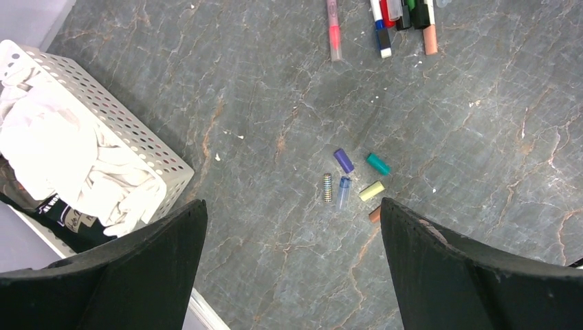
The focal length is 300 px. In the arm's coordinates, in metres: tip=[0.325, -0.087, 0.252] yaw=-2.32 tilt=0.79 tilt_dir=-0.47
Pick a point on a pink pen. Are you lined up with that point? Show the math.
Pink pen: at (335, 54)
Where the gripper would land if lowered vertically: (344, 156)
Offset right in the picture: about -0.012 m
Offset up in the picture: about 0.123 m
Picture right, in the arm's axes = (cos(yaw), sin(yaw)) = (cos(-2.32), sin(-2.32)) = (-0.681, -0.732)
Picture up, in the arm's axes = (-sin(yaw), cos(yaw)) = (0.732, -0.681)
Move = offset right * picture right + offset up * picture up = -0.012 * (-0.681, -0.732) + 0.123 * (0.732, -0.681) = (0.098, -0.075) m
New position = tip + move = (0.325, -0.087) + (0.098, -0.075) = (0.423, -0.162) m
Distance to move = sqrt(0.098^2 + (-0.075)^2) = 0.123 m
Lined up (within 0.02 m)? 0.123 >= 0.02, so no
